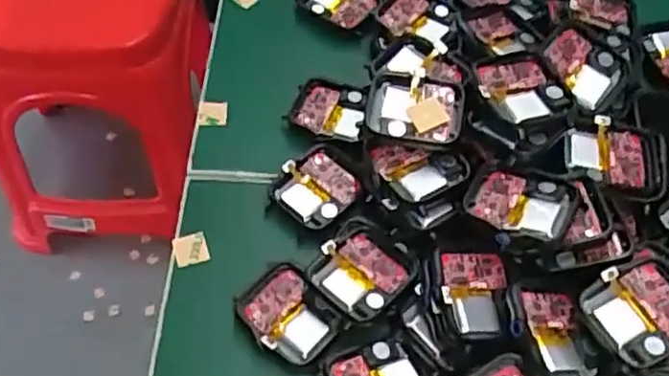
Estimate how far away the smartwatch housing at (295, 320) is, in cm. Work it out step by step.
Endpoints: (256, 281), (321, 355)
True size ≈ 4.3 cm
Size in the image = √((321 − 256)² + (355 − 281)²) = 98 px
Focal length ≈ 710 px
Depth = focal length × true size / size in the image = 710 × 4.3 / 98 = 31.2 cm
